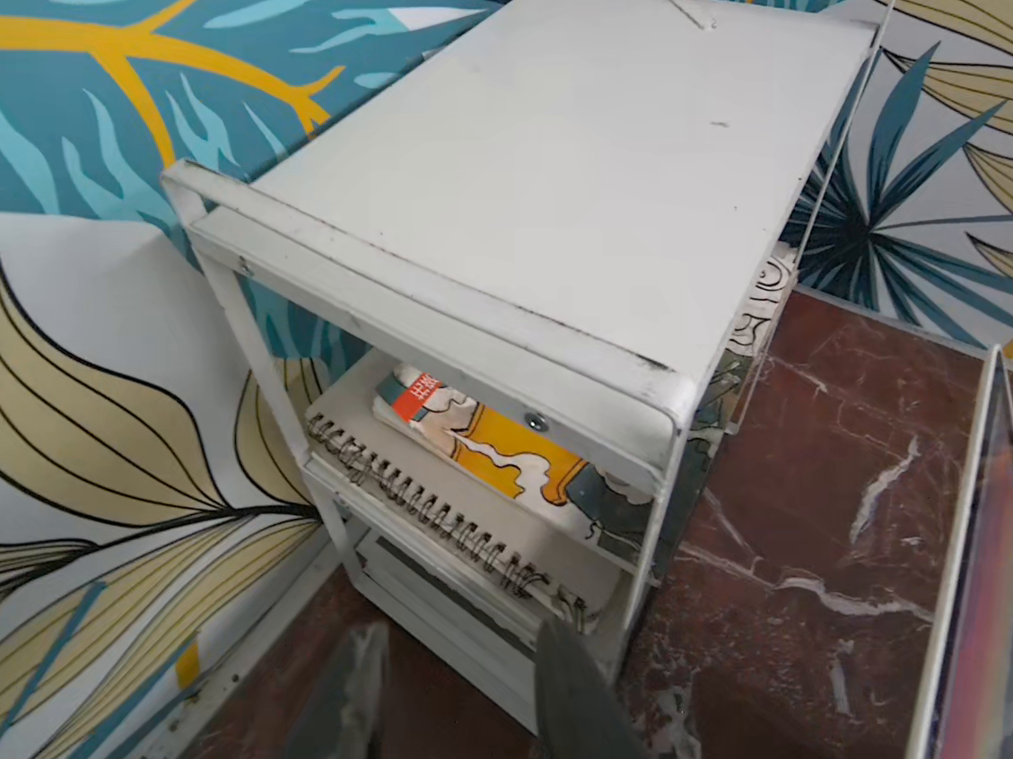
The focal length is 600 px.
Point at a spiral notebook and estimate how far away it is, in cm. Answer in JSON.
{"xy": [544, 567], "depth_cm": 28.6}
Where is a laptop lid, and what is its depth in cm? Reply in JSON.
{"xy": [981, 713], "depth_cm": 17.7}
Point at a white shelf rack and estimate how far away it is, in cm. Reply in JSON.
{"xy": [502, 223], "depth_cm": 22.9}
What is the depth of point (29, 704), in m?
0.353
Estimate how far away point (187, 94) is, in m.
0.311
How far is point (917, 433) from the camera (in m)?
0.542
